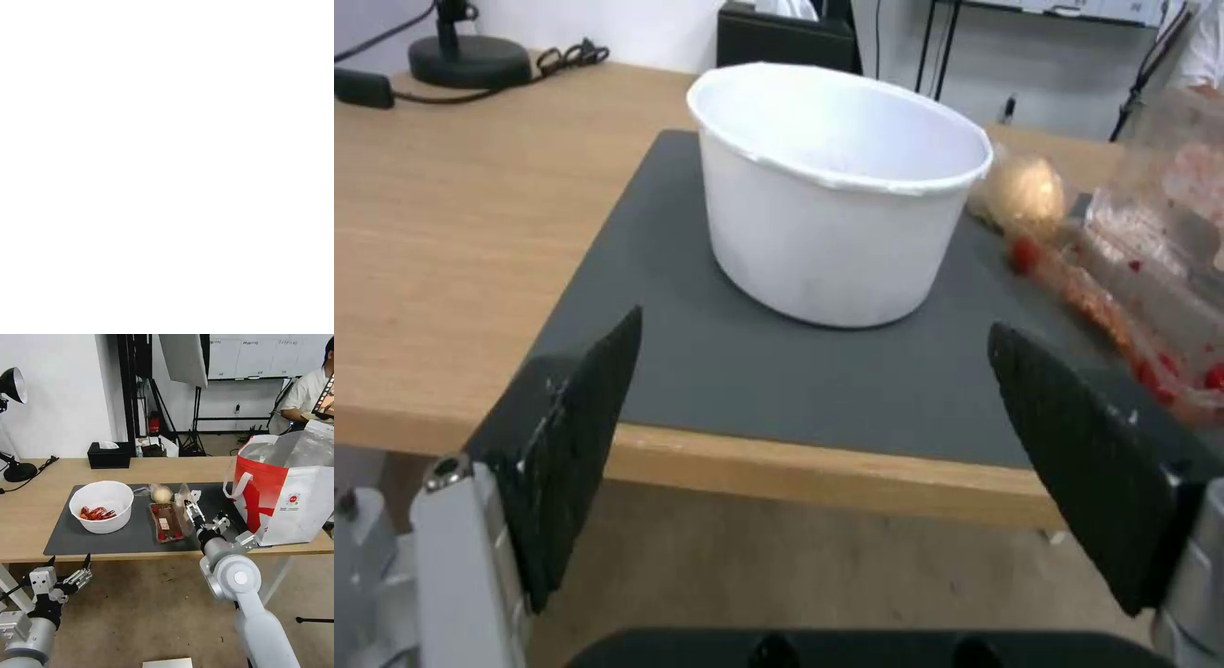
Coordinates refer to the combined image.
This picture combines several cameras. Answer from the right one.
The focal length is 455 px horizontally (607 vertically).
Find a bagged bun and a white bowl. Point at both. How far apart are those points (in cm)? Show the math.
Bagged bun: pixel (1024, 191), depth ≈ 44.7 cm
White bowl: pixel (838, 186), depth ≈ 26.2 cm
Gap across the image ≈ 21.3 cm
Depth gap = 44.7 - 26.2 = 18.5 cm
Total distance = √(gap across the image² + depth gap²) = √(21.3² + 18.5²) = 28.2 cm
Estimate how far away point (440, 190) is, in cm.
41.0
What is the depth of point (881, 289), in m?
0.311
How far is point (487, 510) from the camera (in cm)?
6.9
